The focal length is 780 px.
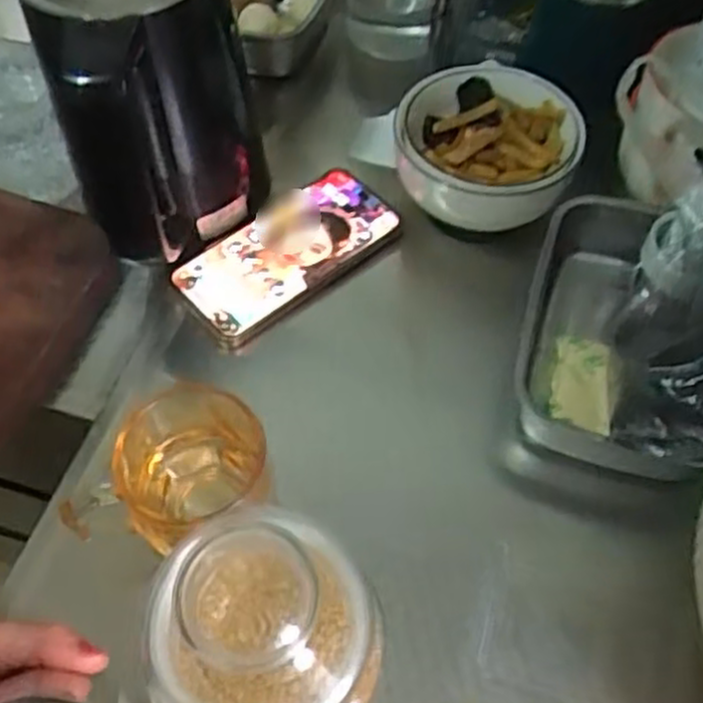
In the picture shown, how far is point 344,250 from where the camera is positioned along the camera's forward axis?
547 mm

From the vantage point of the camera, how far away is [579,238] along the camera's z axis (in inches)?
21.33

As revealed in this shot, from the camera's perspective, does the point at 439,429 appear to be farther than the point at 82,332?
Yes

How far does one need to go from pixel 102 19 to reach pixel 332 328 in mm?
625

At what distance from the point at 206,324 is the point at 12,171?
0.635ft

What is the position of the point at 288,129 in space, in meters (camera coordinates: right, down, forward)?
(-0.053, -0.187, 0.663)

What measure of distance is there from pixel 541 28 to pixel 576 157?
18.5 centimetres

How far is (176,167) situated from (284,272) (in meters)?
0.099

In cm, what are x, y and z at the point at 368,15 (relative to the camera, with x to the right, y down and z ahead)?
(1.5, -29.6, 69.1)

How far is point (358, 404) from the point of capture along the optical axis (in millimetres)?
1074

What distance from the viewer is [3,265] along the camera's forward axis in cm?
51.7

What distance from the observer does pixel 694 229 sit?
0.457 m

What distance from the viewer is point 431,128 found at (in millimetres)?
557

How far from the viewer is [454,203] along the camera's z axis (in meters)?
0.524

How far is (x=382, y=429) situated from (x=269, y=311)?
579 millimetres

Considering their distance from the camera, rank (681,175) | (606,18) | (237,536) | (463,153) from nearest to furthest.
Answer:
(237,536), (681,175), (463,153), (606,18)

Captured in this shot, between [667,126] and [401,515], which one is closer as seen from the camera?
[667,126]

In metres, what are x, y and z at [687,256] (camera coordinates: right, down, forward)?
(0.199, -0.056, 0.464)

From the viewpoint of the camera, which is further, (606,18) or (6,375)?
(606,18)

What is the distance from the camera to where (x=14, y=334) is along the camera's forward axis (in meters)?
0.495

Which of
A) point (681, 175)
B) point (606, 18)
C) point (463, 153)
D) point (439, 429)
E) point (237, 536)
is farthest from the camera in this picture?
point (439, 429)

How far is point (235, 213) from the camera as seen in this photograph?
556 mm

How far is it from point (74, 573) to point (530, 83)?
0.445 m
